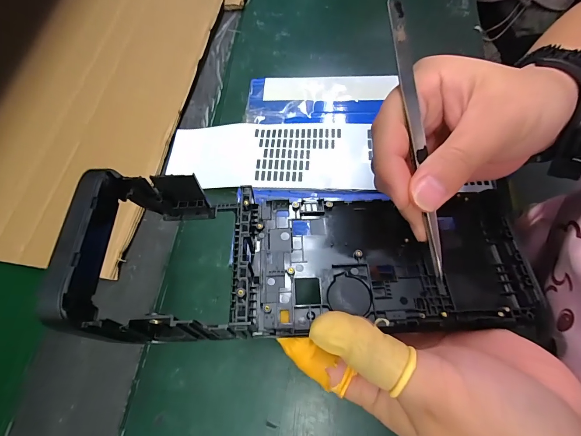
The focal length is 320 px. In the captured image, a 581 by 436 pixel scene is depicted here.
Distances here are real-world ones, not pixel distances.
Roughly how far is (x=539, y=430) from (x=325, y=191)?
0.604 ft

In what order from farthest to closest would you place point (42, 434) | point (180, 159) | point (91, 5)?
1. point (91, 5)
2. point (180, 159)
3. point (42, 434)

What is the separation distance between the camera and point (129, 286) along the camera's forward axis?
244mm

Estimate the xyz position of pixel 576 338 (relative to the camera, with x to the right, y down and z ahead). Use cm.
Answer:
(16.4, 6.9, 18.3)

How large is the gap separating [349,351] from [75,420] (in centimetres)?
20.2

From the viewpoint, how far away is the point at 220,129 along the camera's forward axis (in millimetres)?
293

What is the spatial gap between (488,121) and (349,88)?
0.183 m

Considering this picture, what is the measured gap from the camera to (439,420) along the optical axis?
11.5 centimetres

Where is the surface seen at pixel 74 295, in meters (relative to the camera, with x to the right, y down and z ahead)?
(-0.083, 0.030, 0.124)

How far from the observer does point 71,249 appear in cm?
12.9

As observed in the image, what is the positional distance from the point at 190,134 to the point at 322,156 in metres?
0.127

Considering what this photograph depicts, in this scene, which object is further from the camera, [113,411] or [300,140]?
[300,140]

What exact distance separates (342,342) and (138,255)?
0.629ft

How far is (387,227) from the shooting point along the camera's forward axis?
0.178 meters

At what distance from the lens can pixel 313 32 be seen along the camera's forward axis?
0.352 meters

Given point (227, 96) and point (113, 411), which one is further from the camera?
point (227, 96)

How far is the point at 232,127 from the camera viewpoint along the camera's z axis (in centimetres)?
29.0

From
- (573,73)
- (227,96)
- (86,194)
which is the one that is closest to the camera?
(86,194)

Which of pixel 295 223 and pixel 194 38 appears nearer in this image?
pixel 295 223

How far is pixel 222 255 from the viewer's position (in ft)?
0.814

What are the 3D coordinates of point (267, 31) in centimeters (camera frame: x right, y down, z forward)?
(-2.5, -20.6, 35.4)

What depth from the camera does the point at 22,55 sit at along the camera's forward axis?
669 mm
